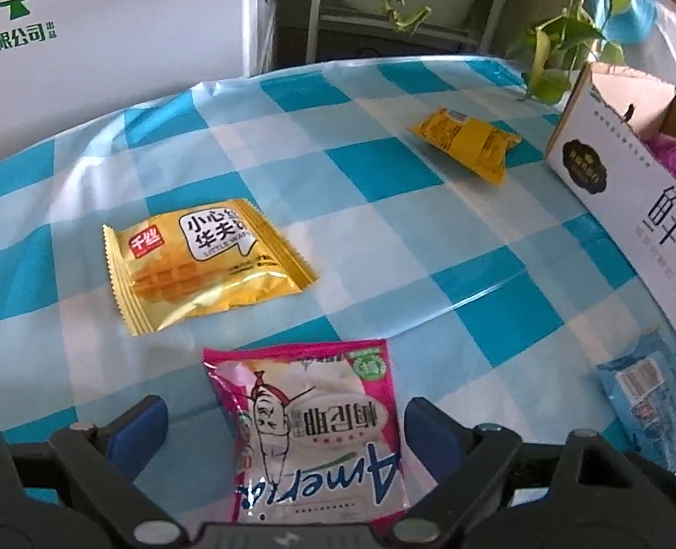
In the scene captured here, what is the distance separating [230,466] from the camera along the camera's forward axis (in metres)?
0.14

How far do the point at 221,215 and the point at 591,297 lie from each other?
0.20m

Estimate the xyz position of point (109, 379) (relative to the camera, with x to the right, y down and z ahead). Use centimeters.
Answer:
(-9.0, 4.2, 15.5)

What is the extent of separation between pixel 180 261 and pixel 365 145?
0.15 meters

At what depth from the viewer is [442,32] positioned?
0.54m

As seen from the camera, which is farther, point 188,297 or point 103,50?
point 103,50

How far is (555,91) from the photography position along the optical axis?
1.166 ft

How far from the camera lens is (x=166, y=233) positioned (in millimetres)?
184

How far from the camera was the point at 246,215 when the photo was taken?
0.685 feet

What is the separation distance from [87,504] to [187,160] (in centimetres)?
22.2

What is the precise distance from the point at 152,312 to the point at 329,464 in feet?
0.28

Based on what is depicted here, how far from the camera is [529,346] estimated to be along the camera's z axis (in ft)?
0.63

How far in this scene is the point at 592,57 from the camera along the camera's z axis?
39.2 cm

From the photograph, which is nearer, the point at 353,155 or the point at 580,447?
the point at 580,447

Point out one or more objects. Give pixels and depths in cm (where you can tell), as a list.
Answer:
- blue checked tablecloth (351, 179): 24.9 cm
- smaller yellow packet (466, 140): 26.3 cm
- yellow waffle packet (197, 262): 18.0 cm
- white milk carton box (675, 232)

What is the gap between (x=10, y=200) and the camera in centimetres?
21.5

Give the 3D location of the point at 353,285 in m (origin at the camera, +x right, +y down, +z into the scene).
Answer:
(0.007, 0.005, 0.199)
